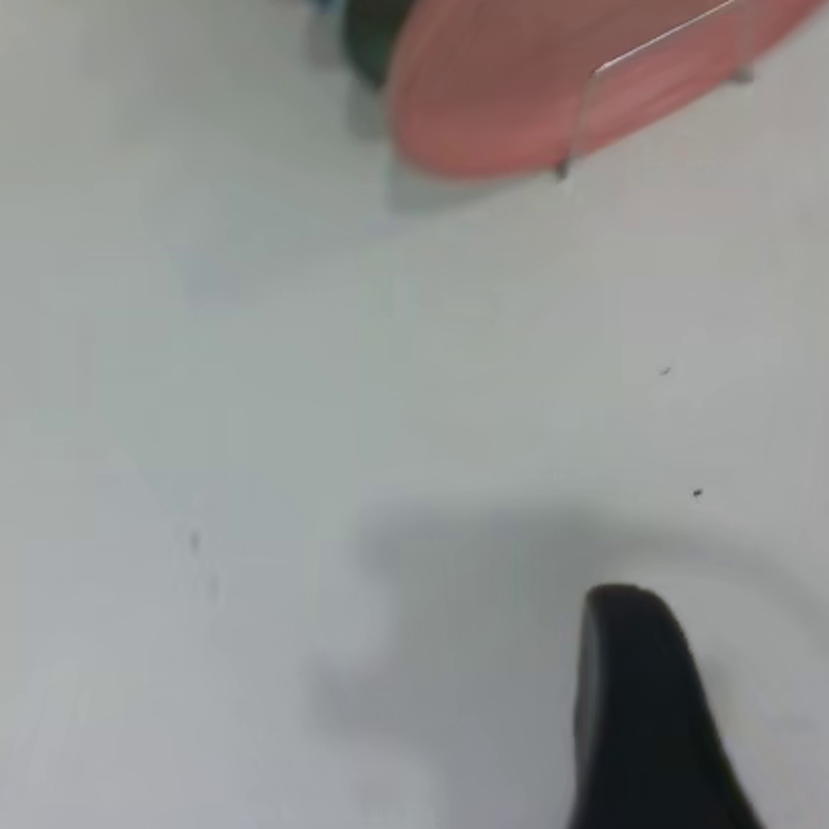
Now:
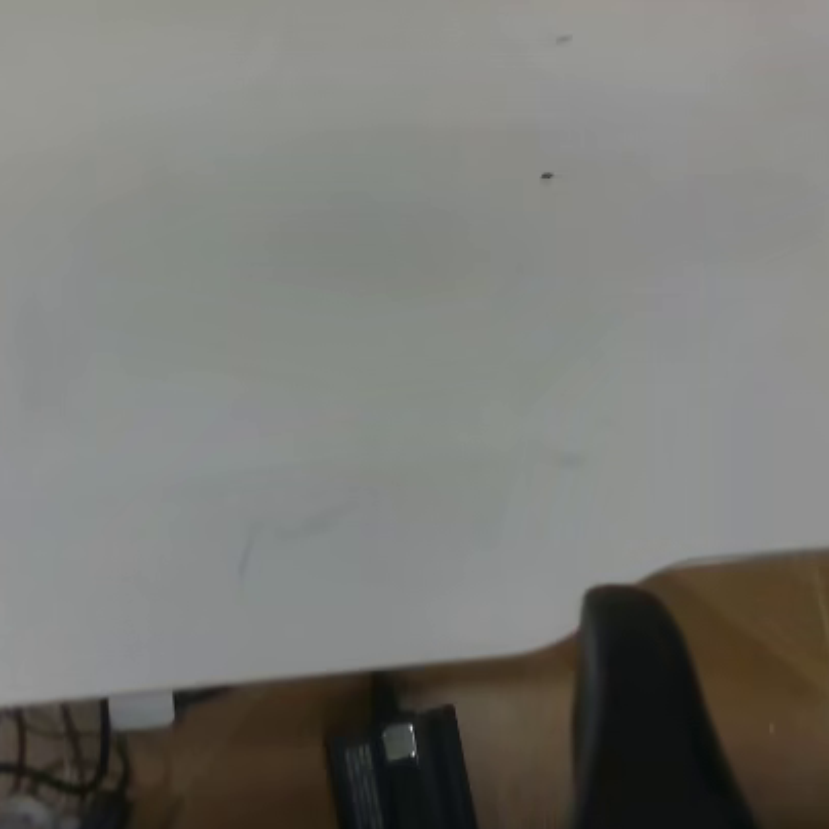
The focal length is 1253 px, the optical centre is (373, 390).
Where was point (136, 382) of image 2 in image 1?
[433, 789]
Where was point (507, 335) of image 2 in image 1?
[704, 653]
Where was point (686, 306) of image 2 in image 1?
out of view
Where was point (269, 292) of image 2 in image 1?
[504, 681]
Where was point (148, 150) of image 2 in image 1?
[367, 596]
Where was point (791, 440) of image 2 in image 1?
out of view
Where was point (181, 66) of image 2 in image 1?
[364, 517]
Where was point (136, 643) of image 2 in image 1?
out of view
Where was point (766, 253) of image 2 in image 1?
out of view
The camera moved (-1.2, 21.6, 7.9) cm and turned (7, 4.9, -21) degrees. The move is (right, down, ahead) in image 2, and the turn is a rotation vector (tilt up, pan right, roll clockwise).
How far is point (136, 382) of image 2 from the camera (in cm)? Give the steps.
In image 1: (433, 789)
Lens distortion: small
Without the rotation = (433, 789) rotated by (-7, -4.9, 21) degrees = (145, 939)
Parallax in y = 939 - 382 = 557 px
Pixels from centre = 939 - 390 = 549 px
Depth = (focal length * move down - pixels from centre * move ahead) / parallax = (1253 * 21.6 - 549 * 7.9) / 557 = (27064.8 - 4337.1) / 557 = 22727.7 / 557 = 40.8 cm
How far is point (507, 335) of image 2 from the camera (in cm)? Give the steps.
In image 1: (704, 653)
Lens distortion: small
Without the rotation = (704, 653) rotated by (-7, -4.9, 21) degrees = (458, 895)
Parallax in y = 895 - 335 = 560 px
Pixels from centre = 895 - 390 = 505 px
Depth = (focal length * move down - pixels from centre * move ahead) / parallax = (1253 * 21.6 - 505 * 7.9) / 560 = (27064.8 - 3989.5) / 560 = 23075.3 / 560 = 41.2 cm
